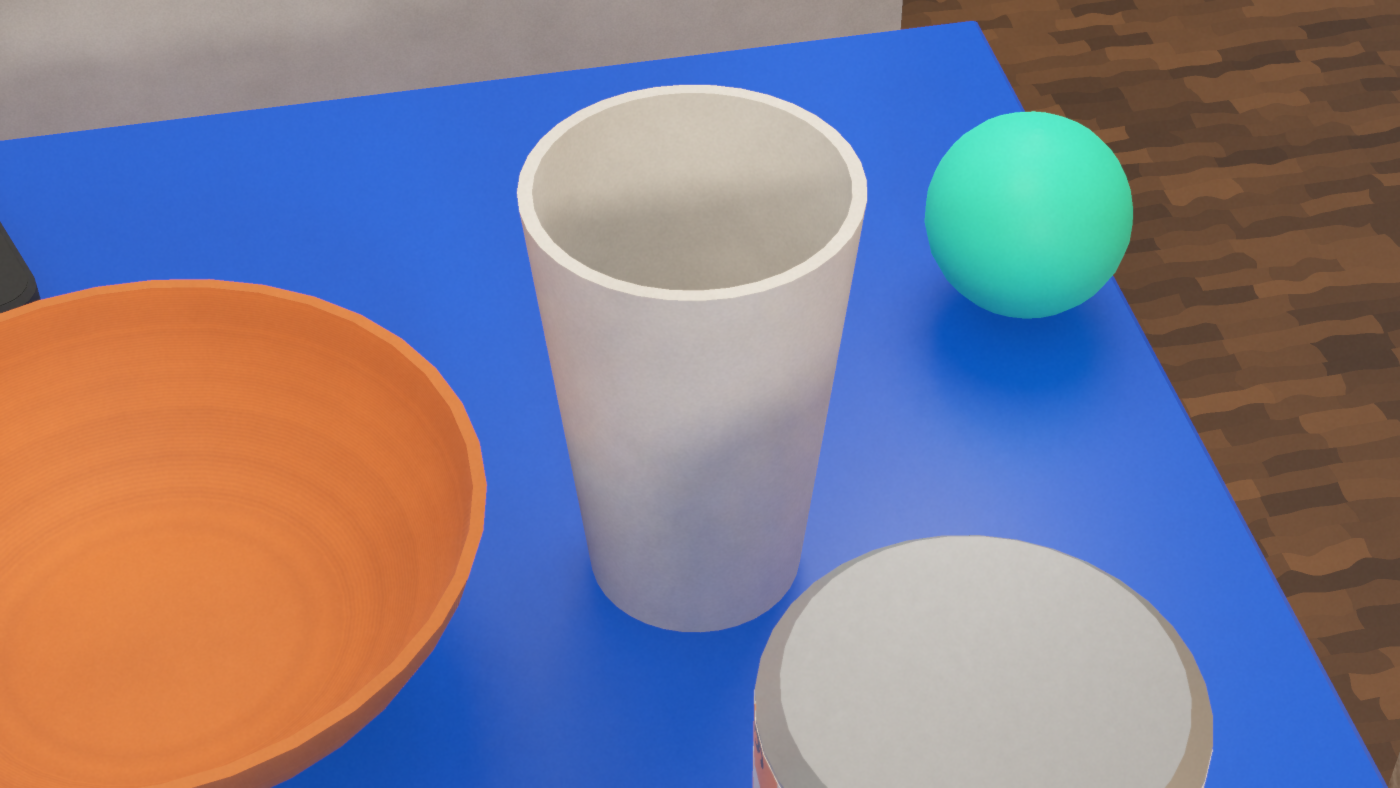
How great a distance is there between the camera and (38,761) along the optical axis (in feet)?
1.56

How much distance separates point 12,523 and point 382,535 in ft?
0.29

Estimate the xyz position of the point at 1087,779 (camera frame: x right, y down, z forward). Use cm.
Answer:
(6.0, 6.0, 34.0)

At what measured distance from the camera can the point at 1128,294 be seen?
1.72m

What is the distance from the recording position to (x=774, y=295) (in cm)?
42.8

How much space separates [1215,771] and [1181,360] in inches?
47.97

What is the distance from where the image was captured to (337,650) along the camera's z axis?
0.50 meters

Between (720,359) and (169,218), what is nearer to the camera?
(720,359)

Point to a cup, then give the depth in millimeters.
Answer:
(693, 369), 438 millimeters

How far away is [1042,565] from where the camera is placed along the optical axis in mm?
373

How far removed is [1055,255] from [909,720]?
0.744 ft

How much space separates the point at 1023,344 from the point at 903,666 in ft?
0.77

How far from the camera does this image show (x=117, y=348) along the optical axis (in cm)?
53.1

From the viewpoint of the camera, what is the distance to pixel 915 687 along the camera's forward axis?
354mm

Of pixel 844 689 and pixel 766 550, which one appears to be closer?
pixel 844 689

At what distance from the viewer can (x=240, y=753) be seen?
1.561ft

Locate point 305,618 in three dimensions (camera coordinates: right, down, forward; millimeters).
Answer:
(-91, 52, 505)

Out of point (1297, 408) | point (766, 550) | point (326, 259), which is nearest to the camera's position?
point (766, 550)
